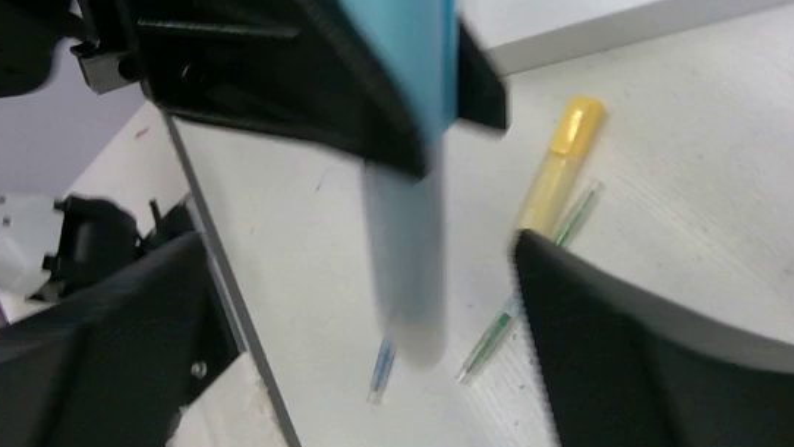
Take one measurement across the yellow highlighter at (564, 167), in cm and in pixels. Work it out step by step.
Real span: about 2.2 cm
Endpoints: (544, 158), (576, 173)
Span in pixels = sqrt((576 - 544)^2 + (173 - 158)^2) = 35 px
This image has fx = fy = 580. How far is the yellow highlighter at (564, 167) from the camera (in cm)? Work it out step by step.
Distance from the camera = focal length * real span / span in pixels = 580 * 2.2 / 35 = 36.5 cm
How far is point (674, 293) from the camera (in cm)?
31.4
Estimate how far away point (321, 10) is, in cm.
10.8
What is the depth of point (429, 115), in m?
0.121
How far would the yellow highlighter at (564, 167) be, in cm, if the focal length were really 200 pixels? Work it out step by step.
Distance from the camera = focal length * real span / span in pixels = 200 * 2.2 / 35 = 12.6 cm
